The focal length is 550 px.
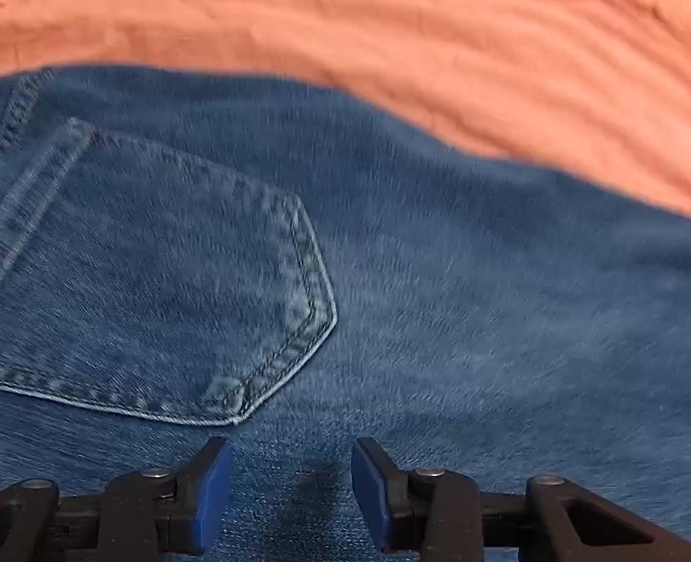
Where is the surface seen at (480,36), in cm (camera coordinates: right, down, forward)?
(12.1, -21.4, 43.3)

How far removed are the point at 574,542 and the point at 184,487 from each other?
7.2 cm

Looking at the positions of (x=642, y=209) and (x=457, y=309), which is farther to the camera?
(x=642, y=209)

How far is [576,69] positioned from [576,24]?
0.130 m

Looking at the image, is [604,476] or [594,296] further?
[594,296]

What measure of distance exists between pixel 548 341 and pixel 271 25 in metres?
0.285

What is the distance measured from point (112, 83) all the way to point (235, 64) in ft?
0.273

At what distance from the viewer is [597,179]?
0.347m

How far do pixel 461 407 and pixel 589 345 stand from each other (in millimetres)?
87

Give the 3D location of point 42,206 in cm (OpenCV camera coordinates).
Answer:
(-12.3, -3.3, 19.8)

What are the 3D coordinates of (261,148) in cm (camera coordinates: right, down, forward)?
(-4.0, -6.5, 25.9)

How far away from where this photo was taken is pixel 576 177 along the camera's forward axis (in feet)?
1.055

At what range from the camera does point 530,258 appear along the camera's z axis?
280 millimetres

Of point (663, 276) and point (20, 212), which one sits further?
point (663, 276)

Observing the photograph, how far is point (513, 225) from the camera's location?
289 mm

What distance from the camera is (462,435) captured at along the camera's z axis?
20.8cm

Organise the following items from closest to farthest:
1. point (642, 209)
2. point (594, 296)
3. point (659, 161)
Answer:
point (594, 296)
point (642, 209)
point (659, 161)

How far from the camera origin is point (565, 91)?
40.8cm

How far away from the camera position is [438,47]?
1.339 ft

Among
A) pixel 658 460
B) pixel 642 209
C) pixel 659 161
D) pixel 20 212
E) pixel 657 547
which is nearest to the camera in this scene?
pixel 657 547

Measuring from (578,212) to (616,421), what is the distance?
5.26 inches

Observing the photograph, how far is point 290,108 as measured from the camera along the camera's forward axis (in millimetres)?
280

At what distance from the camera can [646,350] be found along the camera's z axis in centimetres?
26.2
